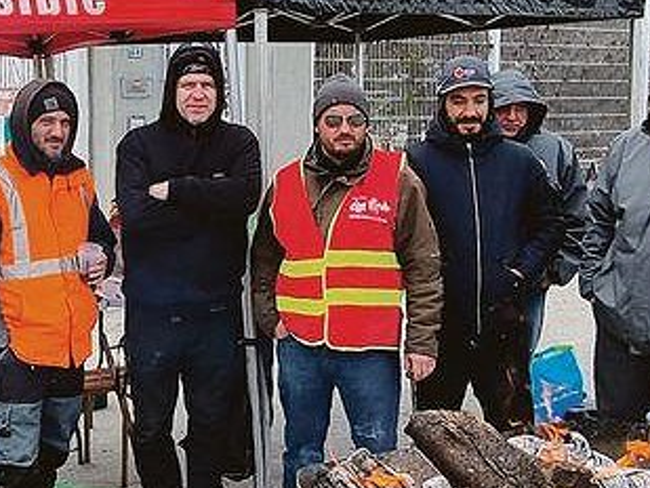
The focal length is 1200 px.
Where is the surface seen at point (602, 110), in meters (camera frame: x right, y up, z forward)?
(2.59, 1.27, 11.91)

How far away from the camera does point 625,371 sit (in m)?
4.47

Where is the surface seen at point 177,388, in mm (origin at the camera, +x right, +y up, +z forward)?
(-531, -521, 4307)

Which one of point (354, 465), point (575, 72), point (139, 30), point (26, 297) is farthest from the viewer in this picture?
point (575, 72)

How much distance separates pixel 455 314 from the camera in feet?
15.6

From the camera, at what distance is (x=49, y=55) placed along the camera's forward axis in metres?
5.56

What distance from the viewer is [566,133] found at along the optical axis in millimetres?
11620

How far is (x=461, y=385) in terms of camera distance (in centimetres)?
491

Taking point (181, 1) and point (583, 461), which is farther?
point (181, 1)

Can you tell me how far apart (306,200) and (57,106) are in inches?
35.6

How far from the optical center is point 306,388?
427 centimetres

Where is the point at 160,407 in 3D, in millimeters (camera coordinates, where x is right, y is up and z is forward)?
(-584, -582, 4244)

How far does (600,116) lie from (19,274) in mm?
8894

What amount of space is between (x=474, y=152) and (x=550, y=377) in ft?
4.75

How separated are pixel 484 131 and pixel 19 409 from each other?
6.57 feet

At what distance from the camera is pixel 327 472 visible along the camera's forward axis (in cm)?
290

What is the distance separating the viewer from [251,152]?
4.27 meters

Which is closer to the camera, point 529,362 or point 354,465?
point 354,465

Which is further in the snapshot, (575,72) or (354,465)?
(575,72)

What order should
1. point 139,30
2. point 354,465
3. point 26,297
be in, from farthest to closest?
point 139,30
point 26,297
point 354,465

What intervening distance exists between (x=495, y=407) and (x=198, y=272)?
1510 mm

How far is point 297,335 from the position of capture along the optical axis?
13.9 feet

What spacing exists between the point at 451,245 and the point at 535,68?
702 cm
